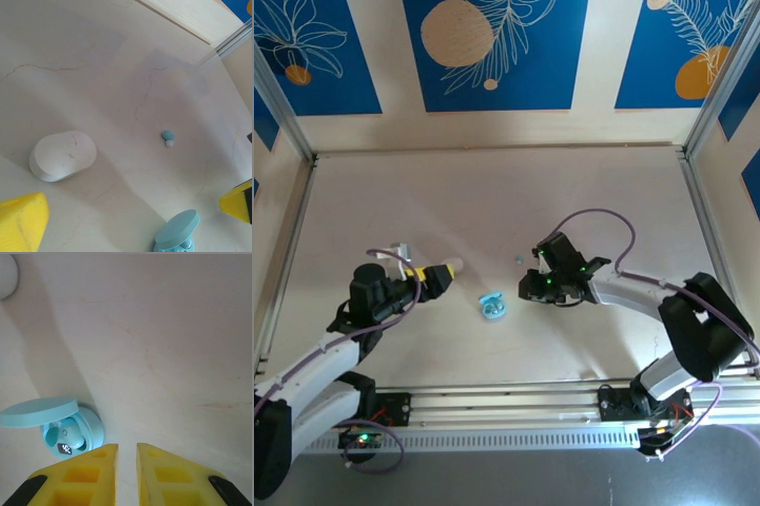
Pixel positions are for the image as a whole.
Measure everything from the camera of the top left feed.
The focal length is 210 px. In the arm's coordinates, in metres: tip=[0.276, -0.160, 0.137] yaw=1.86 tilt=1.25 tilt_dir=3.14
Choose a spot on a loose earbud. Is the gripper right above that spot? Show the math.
Loose earbud: pixel (168, 137)
Where the gripper would land: (52, 243)
Gap right in the image ≈ 0.131 m
Gap up in the image ≈ 0.159 m
Image right, in the arm's axes = (cos(yaw), sin(yaw)) = (cos(1.86), sin(1.86)) = (-0.285, 0.958)
Image up, in the arm's axes = (-sin(yaw), cos(yaw)) = (-0.958, -0.285)
Move = gap right × image right + gap up × image up = 0.131 × (-0.285, 0.958) + 0.159 × (-0.958, -0.285) = (-0.190, 0.080) m
Goal = tip + move = (0.276, -0.160) + (-0.190, 0.080) = (0.086, -0.080) m
Distance to move = √((-0.190)² + 0.080²) = 0.206 m
Lined up (within 0.02 m)? 0.206 ≥ 0.02, so no
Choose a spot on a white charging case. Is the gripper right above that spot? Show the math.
White charging case: pixel (63, 156)
Where the gripper would land: (52, 243)
Gap right in the image ≈ -0.018 m (as if seen from straight overhead; perspective puts the point's pixel right of the landing spot)
Gap up in the image ≈ 0.063 m
Image right, in the arm's axes = (cos(yaw), sin(yaw)) = (cos(1.86), sin(1.86)) = (-0.285, 0.958)
Image up, in the arm's axes = (-sin(yaw), cos(yaw)) = (-0.958, -0.285)
Move = gap right × image right + gap up × image up = -0.018 × (-0.285, 0.958) + 0.063 × (-0.958, -0.285) = (-0.055, -0.035) m
Goal = tip + move = (0.276, -0.160) + (-0.055, -0.035) = (0.221, -0.195) m
Distance to move = √((-0.055)² + (-0.035)²) = 0.065 m
Lined up (within 0.02 m)? 0.065 ≥ 0.02, so no
